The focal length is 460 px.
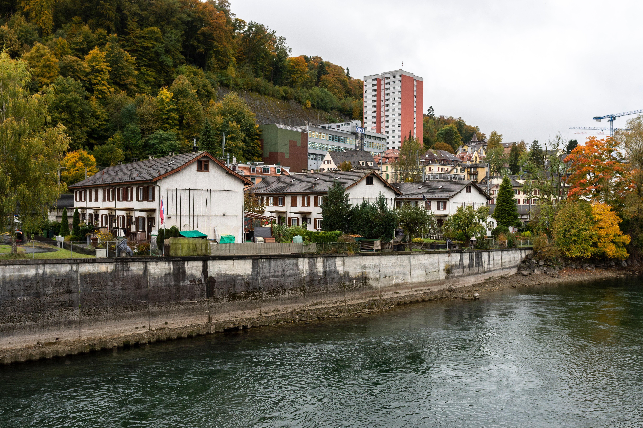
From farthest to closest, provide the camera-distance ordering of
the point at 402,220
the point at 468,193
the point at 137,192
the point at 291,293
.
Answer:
the point at 468,193 > the point at 402,220 > the point at 137,192 > the point at 291,293

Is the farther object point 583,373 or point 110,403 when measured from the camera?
point 583,373

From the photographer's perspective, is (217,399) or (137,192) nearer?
(217,399)

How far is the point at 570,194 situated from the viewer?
62375 mm

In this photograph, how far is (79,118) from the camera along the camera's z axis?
2906 inches

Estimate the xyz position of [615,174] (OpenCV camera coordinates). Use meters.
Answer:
(38.39, -5.16, 60.47)

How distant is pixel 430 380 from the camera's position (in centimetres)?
2305

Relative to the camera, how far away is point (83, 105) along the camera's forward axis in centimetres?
7400

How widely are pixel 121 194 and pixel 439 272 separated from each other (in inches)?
1227

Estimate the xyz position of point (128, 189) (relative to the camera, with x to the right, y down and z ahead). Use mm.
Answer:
(-17362, -2197, 41656)

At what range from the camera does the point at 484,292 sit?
45938mm

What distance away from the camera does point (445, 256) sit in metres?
46.1

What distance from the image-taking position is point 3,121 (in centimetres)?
2714

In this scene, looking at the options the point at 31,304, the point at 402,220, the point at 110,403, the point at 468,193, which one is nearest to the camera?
the point at 110,403

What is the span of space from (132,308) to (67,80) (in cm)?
6078

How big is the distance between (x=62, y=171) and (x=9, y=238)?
31345 mm

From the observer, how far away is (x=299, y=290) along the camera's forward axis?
1361 inches

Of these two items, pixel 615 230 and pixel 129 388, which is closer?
pixel 129 388

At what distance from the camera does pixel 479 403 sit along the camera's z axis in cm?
2048

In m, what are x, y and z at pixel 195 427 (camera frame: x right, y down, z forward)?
(-4.85, 8.21, 17.86)

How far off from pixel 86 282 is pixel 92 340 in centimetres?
318

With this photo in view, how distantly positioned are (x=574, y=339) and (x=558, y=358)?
4.44 m

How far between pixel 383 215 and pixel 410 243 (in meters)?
3.80
